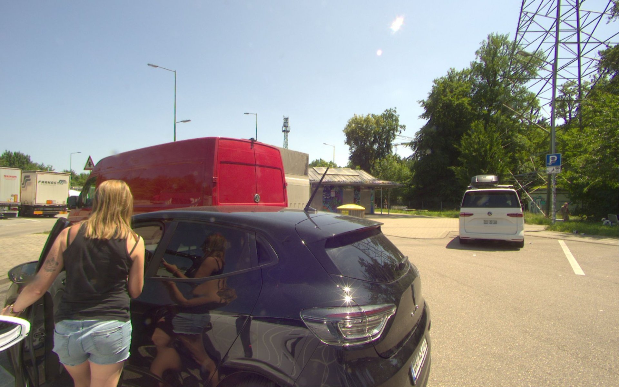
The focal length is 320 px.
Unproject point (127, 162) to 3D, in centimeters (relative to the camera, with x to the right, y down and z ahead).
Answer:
(-380, -74, 660)

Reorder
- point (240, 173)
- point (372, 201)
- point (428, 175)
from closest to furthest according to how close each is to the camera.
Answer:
point (240, 173)
point (372, 201)
point (428, 175)

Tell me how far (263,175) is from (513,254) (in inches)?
295

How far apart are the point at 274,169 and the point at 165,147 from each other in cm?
203

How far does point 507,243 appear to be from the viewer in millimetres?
11268

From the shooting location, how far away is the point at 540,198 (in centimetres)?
3689

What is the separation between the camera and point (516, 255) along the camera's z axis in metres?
8.88

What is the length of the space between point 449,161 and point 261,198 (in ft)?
159

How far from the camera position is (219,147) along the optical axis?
4995mm

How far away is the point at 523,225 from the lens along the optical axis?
960 centimetres

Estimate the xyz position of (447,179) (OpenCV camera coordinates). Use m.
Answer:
(22.02, -3.12, 50.80)

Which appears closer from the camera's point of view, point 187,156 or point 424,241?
point 187,156

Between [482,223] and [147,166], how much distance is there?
31.4 feet

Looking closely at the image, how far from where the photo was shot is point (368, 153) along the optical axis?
6513 cm

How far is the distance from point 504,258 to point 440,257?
5.45 ft

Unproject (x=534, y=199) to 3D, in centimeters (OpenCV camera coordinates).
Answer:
(2715, 6, 3826)

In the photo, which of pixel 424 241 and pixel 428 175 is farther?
pixel 428 175

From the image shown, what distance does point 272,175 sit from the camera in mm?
5932

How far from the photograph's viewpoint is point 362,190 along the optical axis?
99.2 ft

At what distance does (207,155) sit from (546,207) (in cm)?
4192

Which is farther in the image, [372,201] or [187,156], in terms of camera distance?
[372,201]

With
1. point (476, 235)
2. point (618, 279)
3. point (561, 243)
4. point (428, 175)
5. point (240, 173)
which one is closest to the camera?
point (240, 173)

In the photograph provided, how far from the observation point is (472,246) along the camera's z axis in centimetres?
1047
